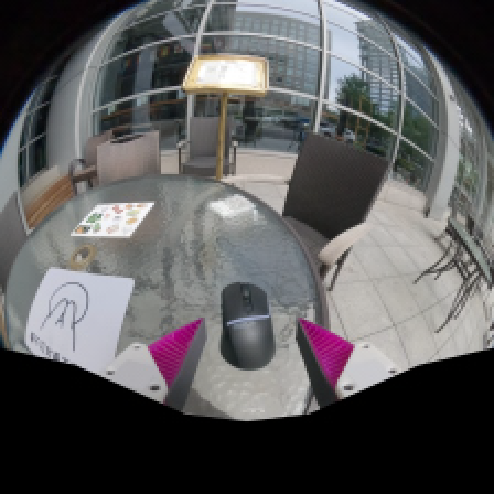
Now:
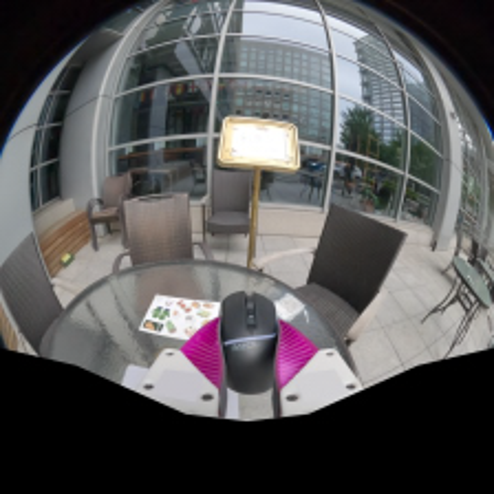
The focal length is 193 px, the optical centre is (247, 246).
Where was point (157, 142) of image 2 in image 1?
[140, 98]
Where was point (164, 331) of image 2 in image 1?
[89, 232]
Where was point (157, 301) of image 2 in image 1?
[96, 209]
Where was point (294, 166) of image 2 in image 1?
[262, 90]
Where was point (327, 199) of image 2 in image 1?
hidden
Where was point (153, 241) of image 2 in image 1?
[122, 180]
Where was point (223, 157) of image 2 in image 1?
[188, 85]
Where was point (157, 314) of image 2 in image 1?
[91, 219]
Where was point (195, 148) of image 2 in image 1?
[176, 100]
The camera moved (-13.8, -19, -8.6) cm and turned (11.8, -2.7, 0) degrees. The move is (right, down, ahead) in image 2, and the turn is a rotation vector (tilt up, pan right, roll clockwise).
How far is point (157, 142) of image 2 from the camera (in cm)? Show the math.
Same point in image 1: (140, 98)
Lens distortion: too large to triangulate
Depth by eye: about 247.2 cm
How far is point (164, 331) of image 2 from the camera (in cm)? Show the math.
Same point in image 1: (89, 232)
Lens distortion: too large to triangulate
Depth by eye: about 44.8 cm
